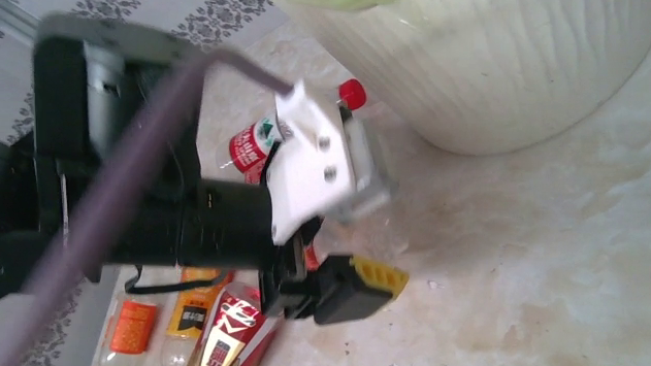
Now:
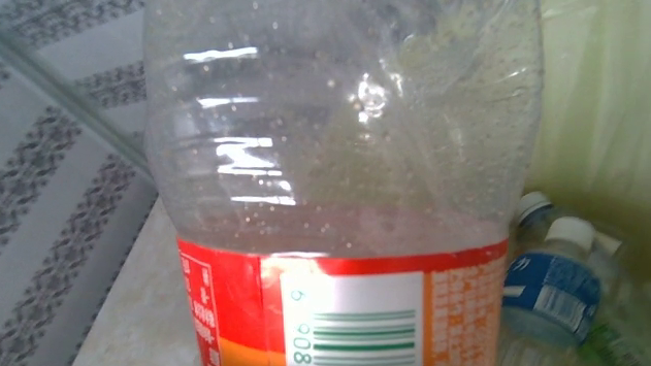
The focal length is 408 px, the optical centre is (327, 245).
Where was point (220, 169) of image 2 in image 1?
out of view
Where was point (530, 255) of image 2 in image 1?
out of view
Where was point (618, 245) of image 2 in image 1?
out of view
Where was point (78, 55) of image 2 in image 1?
out of view
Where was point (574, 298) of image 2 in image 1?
out of view
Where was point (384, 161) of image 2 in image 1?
out of view
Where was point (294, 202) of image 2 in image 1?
out of view
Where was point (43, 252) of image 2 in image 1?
hidden
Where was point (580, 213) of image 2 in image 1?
out of view
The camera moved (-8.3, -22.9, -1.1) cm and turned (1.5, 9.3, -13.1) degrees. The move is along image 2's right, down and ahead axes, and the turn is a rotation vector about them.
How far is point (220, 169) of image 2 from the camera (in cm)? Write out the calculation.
In image 1: out of view, so can't triangulate
Depth ~ 6.6 cm
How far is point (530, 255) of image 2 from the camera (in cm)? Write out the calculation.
In image 1: out of view, so can't triangulate
Depth ~ 29.3 cm
